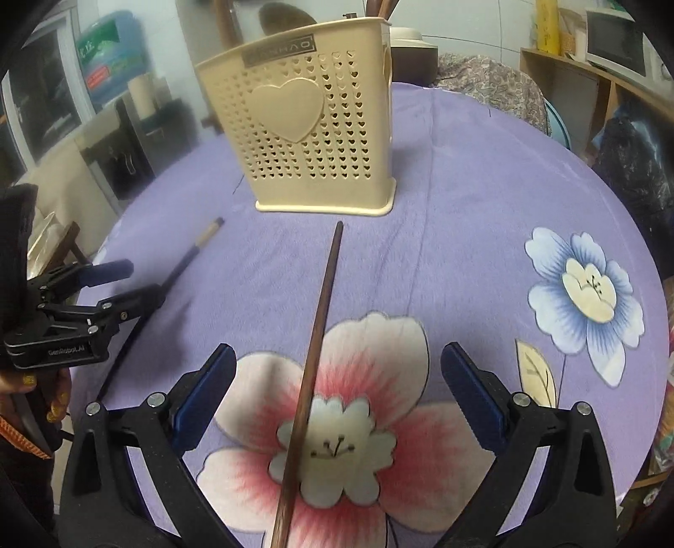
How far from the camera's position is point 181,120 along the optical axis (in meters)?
0.774

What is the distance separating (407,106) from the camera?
38.0 cm

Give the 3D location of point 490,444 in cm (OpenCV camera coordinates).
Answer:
(4.9, 5.6, 5.9)

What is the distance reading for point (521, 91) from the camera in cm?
46.3

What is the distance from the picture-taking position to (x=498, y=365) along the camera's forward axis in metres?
0.119

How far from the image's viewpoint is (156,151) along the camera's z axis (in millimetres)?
716

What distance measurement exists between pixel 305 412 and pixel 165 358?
0.377 ft

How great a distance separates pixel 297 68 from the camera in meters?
0.123

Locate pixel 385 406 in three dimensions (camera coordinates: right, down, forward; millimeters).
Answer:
(24, 69, 119)

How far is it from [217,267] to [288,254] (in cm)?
6.4

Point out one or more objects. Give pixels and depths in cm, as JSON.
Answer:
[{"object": "brown chopstick", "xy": [313, 350], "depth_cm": 14.5}]

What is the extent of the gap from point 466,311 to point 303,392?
107 millimetres

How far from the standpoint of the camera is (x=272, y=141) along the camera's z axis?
177 mm

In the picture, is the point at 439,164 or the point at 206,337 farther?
the point at 439,164

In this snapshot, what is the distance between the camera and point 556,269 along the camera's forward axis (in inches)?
5.79

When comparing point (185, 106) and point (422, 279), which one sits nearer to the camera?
point (422, 279)

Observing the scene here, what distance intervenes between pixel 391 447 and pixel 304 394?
0.179ft

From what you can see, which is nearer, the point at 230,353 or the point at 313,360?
the point at 230,353
